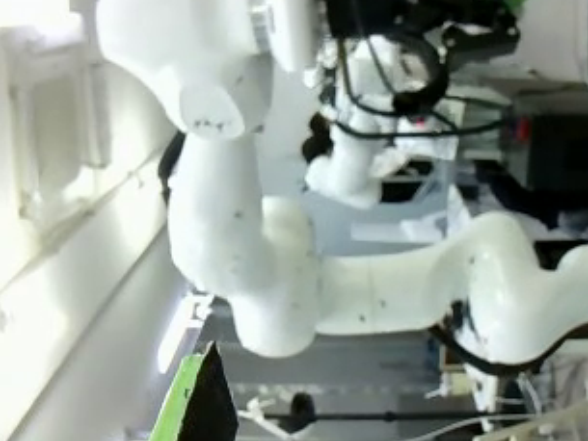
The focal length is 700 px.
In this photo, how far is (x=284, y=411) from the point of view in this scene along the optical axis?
220.3 cm

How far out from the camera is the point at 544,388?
9.147 feet

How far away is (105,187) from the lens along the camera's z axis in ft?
12.61

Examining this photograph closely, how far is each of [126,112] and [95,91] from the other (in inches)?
19.54

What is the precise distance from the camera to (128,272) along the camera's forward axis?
4.18m

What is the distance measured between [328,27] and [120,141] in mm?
3753

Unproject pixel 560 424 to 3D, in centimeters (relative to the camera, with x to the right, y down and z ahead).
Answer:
(95.3, 76.3, 240.2)

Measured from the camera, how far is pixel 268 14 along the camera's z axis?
49.3 centimetres

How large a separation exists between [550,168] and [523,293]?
1180 mm

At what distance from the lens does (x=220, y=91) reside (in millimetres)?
532

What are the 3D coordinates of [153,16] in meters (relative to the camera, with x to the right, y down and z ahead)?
(-0.106, -0.149, 0.505)

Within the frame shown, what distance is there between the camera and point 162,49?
1.687 ft

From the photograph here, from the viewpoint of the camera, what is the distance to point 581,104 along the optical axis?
2.01 m

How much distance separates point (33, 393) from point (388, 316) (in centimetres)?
244.3

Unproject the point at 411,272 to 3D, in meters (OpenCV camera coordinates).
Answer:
(0.156, 0.071, 0.940)

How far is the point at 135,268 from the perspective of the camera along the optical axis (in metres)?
4.32
